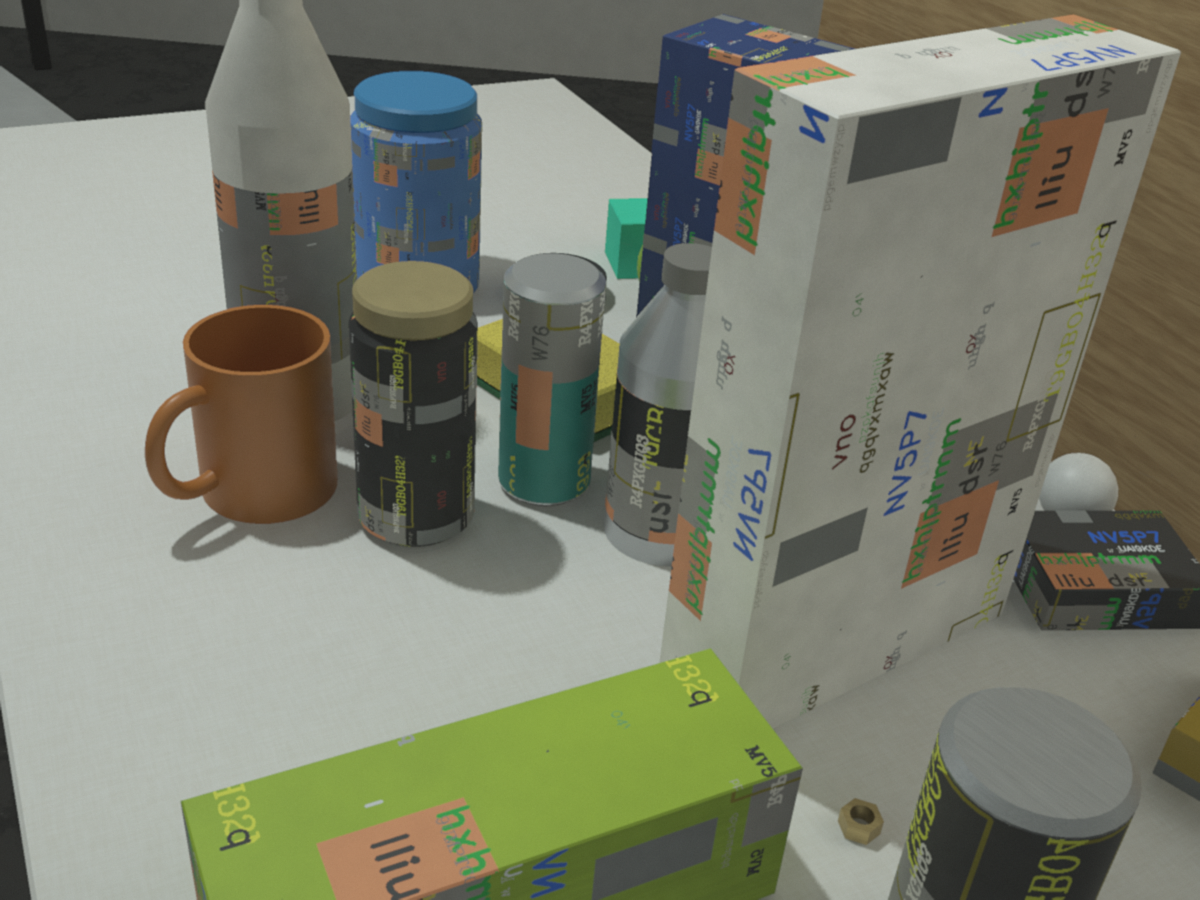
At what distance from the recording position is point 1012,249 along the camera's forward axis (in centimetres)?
51.4

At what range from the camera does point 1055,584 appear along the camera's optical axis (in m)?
0.656

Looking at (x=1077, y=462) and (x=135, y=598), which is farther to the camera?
(x=1077, y=462)

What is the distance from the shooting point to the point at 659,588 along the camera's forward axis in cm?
67.6

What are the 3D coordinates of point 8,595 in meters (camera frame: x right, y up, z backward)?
(-0.290, -0.071, -0.638)

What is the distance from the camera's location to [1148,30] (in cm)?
107.3

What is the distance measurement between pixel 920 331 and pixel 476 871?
26.0cm

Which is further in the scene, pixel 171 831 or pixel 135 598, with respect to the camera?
pixel 135 598

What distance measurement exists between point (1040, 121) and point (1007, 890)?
27.4 centimetres

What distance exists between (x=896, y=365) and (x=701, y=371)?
76 mm

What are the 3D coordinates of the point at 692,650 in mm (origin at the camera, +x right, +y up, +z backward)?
(42, -90, -585)

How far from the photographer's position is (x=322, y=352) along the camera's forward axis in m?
0.669

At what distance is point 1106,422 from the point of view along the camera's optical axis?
1199 mm

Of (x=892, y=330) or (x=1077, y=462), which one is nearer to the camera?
(x=892, y=330)

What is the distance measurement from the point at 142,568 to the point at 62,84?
3.192m

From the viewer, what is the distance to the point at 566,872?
451 millimetres

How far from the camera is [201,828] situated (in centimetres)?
44.0
